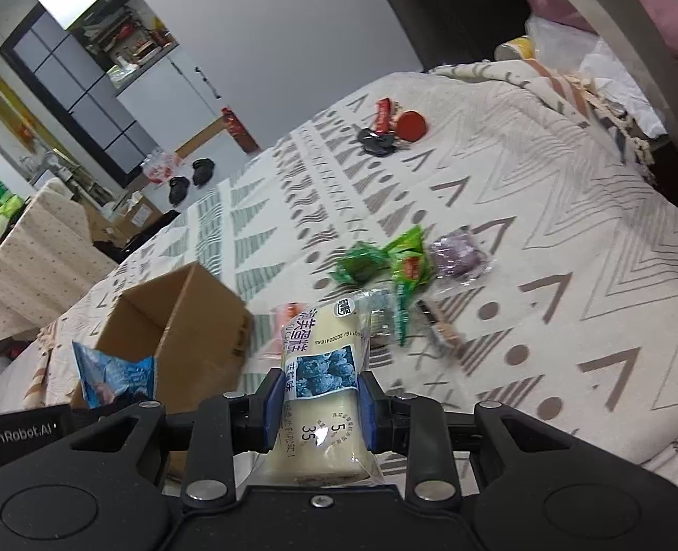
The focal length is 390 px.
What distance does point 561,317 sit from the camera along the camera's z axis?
24.5cm

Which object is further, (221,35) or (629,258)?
(221,35)

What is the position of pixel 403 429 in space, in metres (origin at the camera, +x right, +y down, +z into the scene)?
(0.016, 0.038, 0.091)

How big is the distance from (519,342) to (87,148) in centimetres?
375.6

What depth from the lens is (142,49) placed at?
225.8cm

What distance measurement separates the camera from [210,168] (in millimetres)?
2177

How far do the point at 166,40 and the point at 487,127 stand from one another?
9.501 ft

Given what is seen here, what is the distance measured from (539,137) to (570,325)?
19.8 centimetres

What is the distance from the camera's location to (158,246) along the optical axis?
730 mm

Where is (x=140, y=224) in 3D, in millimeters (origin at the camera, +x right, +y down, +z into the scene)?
(-1164, -307, 2066)

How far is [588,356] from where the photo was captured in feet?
0.705

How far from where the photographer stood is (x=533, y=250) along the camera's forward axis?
0.954 ft

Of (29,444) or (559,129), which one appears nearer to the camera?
(29,444)

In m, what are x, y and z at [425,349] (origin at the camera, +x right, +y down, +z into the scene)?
(0.067, 0.057, 0.294)

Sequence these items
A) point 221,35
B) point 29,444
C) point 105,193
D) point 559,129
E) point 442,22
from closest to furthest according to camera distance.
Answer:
point 29,444 < point 559,129 < point 442,22 < point 221,35 < point 105,193

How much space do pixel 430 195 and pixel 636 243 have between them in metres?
0.224

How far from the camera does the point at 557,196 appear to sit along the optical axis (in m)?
0.299

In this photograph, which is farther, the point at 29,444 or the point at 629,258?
the point at 629,258

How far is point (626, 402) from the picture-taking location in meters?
0.181

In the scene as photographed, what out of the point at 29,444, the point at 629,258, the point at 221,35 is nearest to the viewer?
the point at 29,444

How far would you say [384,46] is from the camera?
1461 mm

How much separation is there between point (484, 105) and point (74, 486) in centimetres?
47.3

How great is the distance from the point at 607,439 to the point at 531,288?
13.2 centimetres
